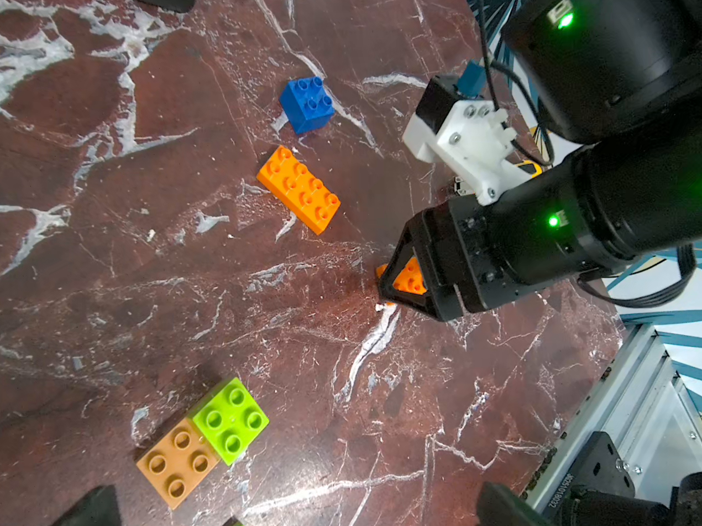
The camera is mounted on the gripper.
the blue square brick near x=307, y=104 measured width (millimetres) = 37
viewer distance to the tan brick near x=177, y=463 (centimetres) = 20.5
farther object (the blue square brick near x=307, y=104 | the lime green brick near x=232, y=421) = blue square brick
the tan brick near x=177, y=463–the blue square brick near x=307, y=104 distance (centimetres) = 25.2
